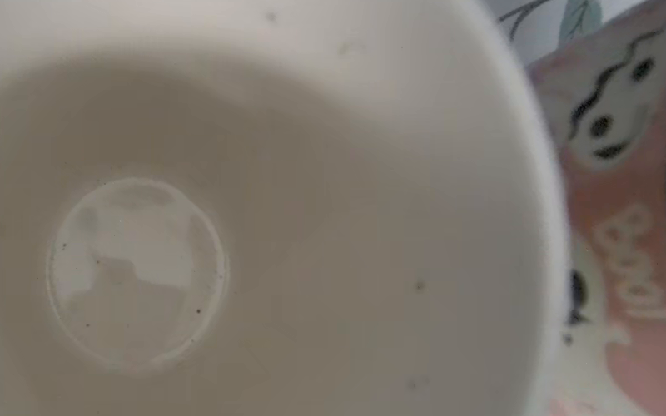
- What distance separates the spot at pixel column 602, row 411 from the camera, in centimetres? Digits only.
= 11
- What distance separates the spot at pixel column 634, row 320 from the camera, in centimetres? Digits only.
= 10
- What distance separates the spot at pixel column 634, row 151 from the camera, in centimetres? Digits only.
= 10
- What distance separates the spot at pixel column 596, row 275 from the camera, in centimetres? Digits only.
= 10
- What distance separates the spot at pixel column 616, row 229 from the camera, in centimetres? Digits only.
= 10
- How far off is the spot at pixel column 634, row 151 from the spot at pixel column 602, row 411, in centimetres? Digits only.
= 4
